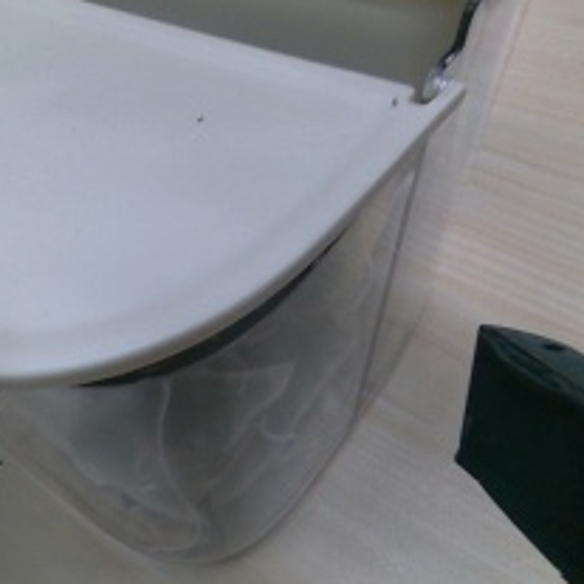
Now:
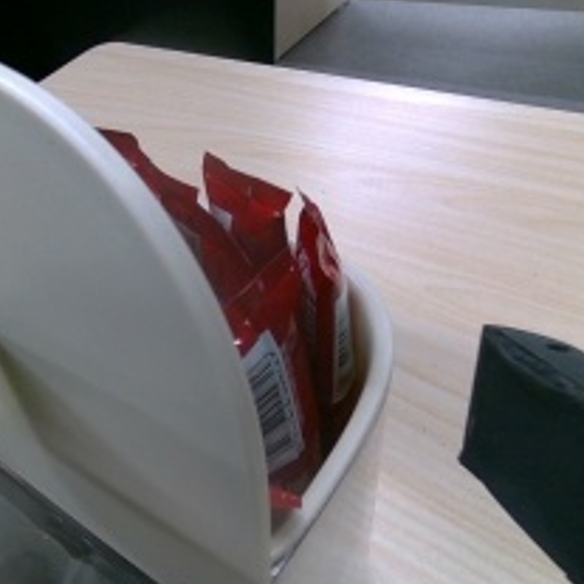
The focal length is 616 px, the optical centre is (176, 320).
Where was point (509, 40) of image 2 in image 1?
out of view
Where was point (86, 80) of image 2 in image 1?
out of view
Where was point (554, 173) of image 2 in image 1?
out of view
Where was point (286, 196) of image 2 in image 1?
out of view
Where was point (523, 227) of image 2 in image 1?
[570, 26]
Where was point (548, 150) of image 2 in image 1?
out of view
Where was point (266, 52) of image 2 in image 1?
out of view
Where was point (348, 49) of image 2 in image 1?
out of view
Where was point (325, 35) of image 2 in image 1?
out of view
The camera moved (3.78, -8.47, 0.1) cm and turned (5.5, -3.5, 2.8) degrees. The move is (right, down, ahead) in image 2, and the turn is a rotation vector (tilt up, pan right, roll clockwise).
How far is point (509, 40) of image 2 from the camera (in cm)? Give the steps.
Match in image 1: out of view, so can't triangulate
Estimated depth ~ 160.4 cm
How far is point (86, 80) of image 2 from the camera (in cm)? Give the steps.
Match in image 1: out of view, so can't triangulate
Estimated depth ~ 55.7 cm
